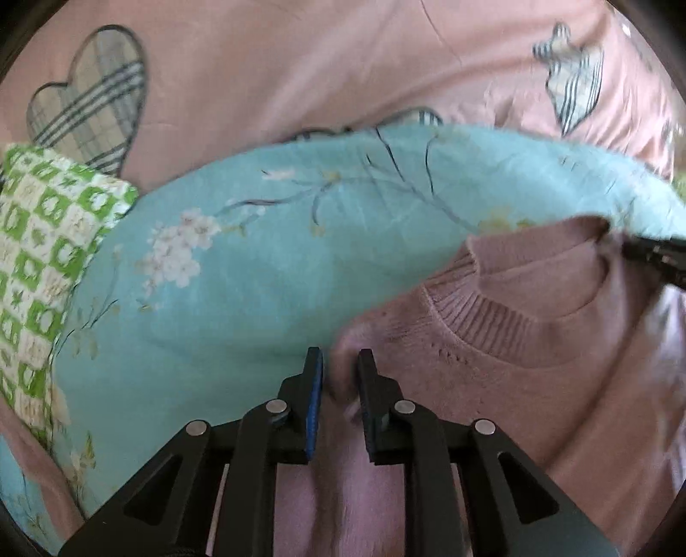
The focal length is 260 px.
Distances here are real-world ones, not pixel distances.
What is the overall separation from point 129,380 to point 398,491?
0.201 m

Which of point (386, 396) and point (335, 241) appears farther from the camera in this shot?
point (335, 241)

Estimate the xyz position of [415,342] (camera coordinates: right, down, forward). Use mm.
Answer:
(39, 28, 129)

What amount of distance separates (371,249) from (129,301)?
8.06 inches

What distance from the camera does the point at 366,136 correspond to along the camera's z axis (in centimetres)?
22.2

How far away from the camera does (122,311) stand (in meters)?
0.173

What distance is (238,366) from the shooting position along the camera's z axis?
14.9 cm

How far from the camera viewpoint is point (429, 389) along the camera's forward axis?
11.8cm

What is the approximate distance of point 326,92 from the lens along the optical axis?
7.41 inches

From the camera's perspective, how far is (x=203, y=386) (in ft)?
0.481

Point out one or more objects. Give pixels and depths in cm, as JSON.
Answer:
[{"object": "pink knit sweater", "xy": [535, 364], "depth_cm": 11.2}]

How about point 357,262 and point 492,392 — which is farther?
point 357,262

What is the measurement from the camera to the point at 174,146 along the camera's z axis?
0.202m

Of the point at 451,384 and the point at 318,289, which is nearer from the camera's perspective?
the point at 451,384

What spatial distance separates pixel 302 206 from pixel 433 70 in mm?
183

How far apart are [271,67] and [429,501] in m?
0.271

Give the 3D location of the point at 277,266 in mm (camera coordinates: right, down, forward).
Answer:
(-40, -15, 172)

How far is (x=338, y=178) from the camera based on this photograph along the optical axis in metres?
0.202
